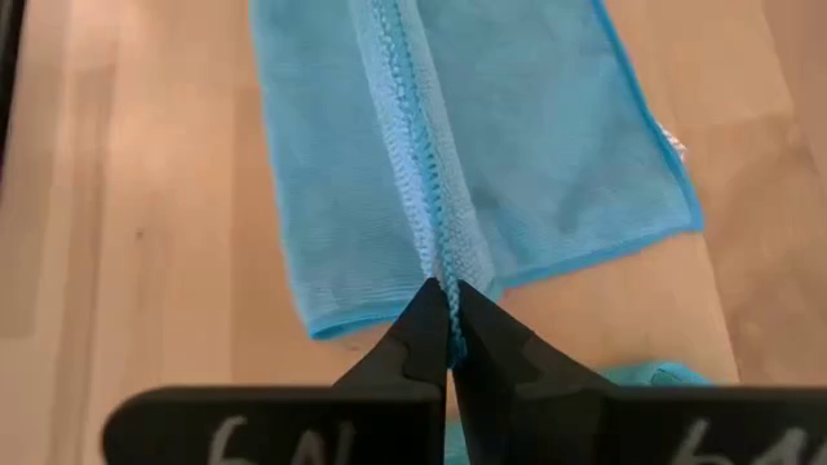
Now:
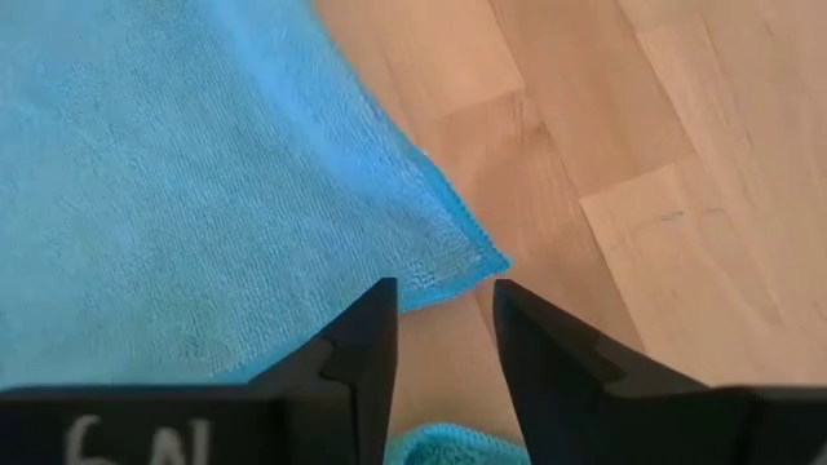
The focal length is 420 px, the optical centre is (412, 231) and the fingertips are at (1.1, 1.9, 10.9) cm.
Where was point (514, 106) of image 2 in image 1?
[782, 133]
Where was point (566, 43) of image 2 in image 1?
out of view
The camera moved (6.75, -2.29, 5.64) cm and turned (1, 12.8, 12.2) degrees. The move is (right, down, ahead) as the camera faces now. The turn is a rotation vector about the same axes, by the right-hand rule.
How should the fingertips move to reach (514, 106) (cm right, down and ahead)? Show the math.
In image 1: (782, 133)
Lens distortion: small
Corrected for the turn = (782, 133) rotated by (-1, -12.8, -12.2) degrees = (618, 98)
Parallax in x = 618 − 514 = 104 px
Pixels from centre = 618 − 412 = 206 px
Depth = (focal length × move right − pixels from centre × move ahead) / parallax = (420 × 6.75 − 206 × 5.64) / 104 = (2835 − 1161.84) / 104 = 1673.16 / 104 = 16.1 cm
Right of the camera = (x − centre x) × depth / focal length = (514 − 412) × 16.1 / 420 = 3.9 cm
Down from the camera = (y − centre y) × depth / focal length = (106 − 231) × 16.1 / 420 = -4.8 cm
From the fingertips = (right, down, depth) − fingertips = (3.9, -4.8, 16.1) − (1.1, 1.9, 10.9) = (2.8, -6.7, 5.2) cm
If I closed now, would that point be between the fingertips? no
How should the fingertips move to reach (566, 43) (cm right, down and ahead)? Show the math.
In image 1: out of view, so can't triangulate
Depth by eye ≈ 16.3 cm
Right of the camera = (x − centre x) × depth / focal length = (566 − 412) × 16.3 / 420 = 6.0 cm
Down from the camera = (y − centre y) × depth / focal length = (43 − 231) × 16.3 / 420 = -7.3 cm
From the fingertips = (right, down, depth) − fingertips = (6.0, -7.3, 16.3) − (1.1, 1.9, 10.9) = (4.9, -9.2, 5.4) cm
If I closed now, would that point be between the fingertips? no
